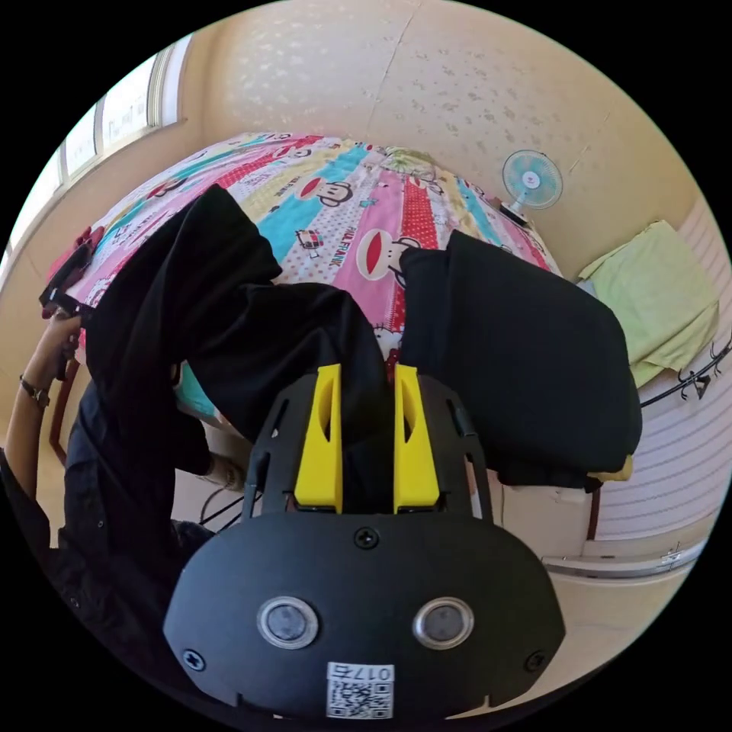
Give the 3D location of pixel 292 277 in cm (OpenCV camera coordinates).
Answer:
(-12.5, -17.0, 33.9)

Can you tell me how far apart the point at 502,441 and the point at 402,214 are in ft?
2.079

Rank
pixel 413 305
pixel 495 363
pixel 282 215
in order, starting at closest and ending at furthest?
pixel 495 363, pixel 413 305, pixel 282 215

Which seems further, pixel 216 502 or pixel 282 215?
pixel 216 502

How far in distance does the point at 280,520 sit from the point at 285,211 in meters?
0.599

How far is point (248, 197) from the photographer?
1.344ft

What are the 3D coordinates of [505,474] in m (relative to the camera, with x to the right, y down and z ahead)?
(0.142, 0.100, 0.173)

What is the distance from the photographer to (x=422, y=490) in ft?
0.200

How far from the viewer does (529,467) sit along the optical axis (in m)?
0.164

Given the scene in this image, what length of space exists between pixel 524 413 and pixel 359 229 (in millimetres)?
500

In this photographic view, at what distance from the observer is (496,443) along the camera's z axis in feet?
0.546

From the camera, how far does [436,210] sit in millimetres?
599

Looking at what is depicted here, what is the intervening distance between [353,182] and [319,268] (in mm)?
507

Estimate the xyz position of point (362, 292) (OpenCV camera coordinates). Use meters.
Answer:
(-0.002, -0.143, 0.354)

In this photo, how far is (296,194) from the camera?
457 millimetres

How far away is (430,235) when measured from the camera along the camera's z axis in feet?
1.622

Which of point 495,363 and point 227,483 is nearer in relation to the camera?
point 495,363

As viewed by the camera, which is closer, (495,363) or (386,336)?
(495,363)

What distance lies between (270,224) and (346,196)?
0.280 meters

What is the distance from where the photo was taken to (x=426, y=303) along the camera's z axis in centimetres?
26.5

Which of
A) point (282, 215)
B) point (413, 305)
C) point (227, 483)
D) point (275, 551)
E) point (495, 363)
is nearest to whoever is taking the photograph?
point (275, 551)

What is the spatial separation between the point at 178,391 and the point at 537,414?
441 mm

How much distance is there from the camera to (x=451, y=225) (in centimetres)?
56.5
